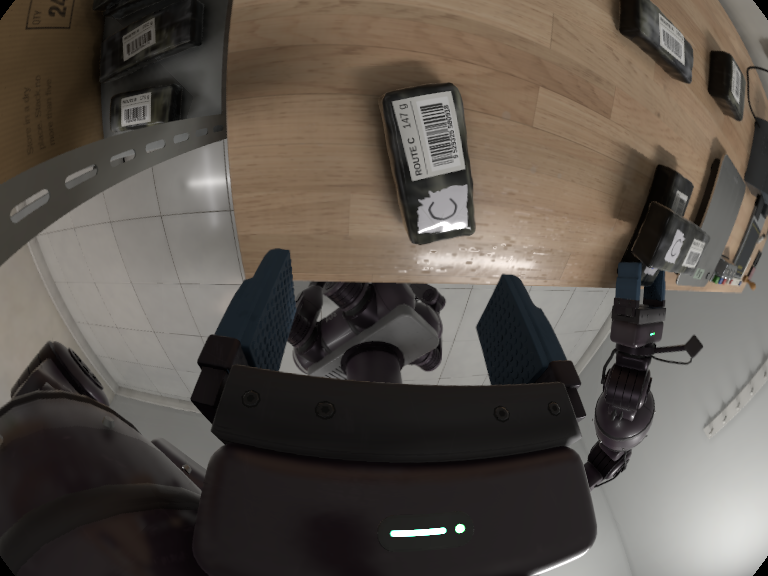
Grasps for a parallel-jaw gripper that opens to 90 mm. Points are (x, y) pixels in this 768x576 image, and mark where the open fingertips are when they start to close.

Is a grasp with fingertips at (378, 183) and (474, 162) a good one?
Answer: Yes

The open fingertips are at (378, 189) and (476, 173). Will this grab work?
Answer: Yes

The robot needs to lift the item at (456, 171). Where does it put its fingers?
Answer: [[377, 172], [471, 154]]

